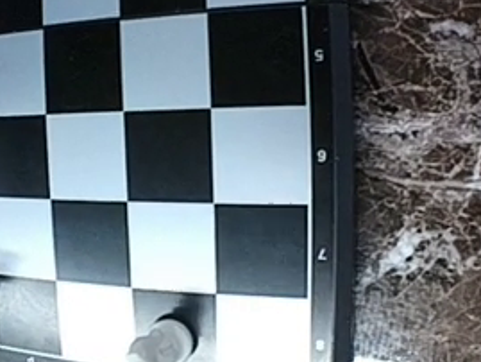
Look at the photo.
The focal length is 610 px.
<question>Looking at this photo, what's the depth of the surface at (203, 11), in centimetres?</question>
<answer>Approximately 19.7 centimetres.</answer>
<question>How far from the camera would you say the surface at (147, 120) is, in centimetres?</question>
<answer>20.7 centimetres, roughly.</answer>
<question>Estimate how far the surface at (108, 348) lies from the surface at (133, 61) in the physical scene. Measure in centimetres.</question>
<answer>Looks like 10.6 centimetres.</answer>
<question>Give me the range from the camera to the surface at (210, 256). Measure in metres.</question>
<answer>I'd estimate 0.207 metres.</answer>
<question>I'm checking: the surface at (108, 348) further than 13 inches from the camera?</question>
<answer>nope</answer>
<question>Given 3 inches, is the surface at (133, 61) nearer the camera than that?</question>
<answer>nope</answer>
